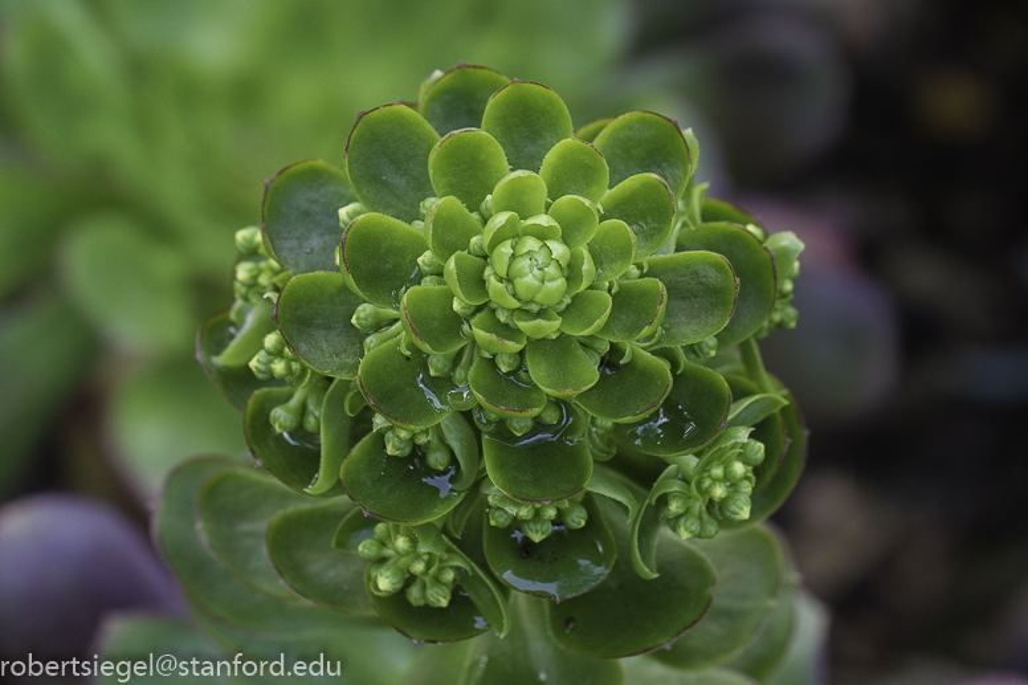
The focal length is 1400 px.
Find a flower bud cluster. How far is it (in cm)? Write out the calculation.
Position in the image: (714, 486)
Edge pixels: (676, 531), (753, 439)
Size in pixels = sqrt((753 - 676)**2 + (531 - 439)**2) = 120 px
Physical size ~ 1.9 cm
Distance from the camera = focal length * physical size / size in pixels = 1400 * 1.9 / 120 = 22.2 cm
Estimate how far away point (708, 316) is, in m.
0.214
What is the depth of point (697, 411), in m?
0.219
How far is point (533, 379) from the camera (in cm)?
21.0
